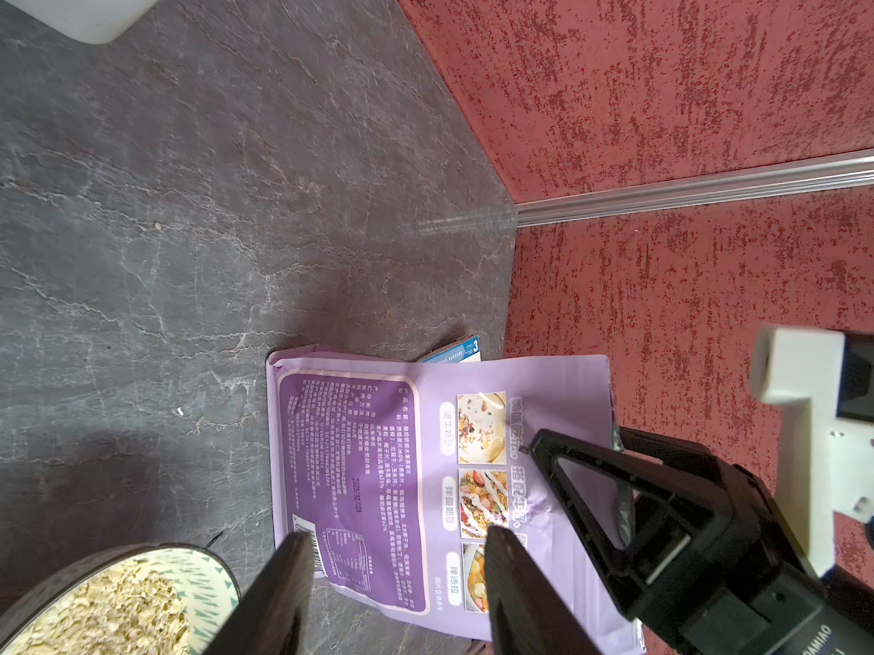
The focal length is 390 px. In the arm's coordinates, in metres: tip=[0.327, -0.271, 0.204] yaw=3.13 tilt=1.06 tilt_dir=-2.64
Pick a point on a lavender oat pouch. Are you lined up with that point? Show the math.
Lavender oat pouch: pixel (388, 464)
Going straight down, the gripper lands at: (82, 429)
Error right in the picture ~ 0.117 m
Error up in the picture ~ -0.031 m
Picture right, in the arm's axes = (cos(yaw), sin(yaw)) = (cos(3.13), sin(3.13)) = (-1.000, 0.012)
Picture up, in the arm's axes = (-sin(yaw), cos(yaw)) = (-0.012, -1.000)
Move = error right * picture right + error up * picture up = 0.117 * (-1.000, 0.012) + (-0.031) * (-0.012, -1.000) = (-0.117, 0.032) m
Target = tip + move = (0.327, -0.271) + (-0.117, 0.032) = (0.210, -0.239) m
Distance to move = sqrt((-0.117)**2 + 0.032**2) = 0.121 m
Lined up (within 0.02 m)? 0.121 >= 0.02, so no
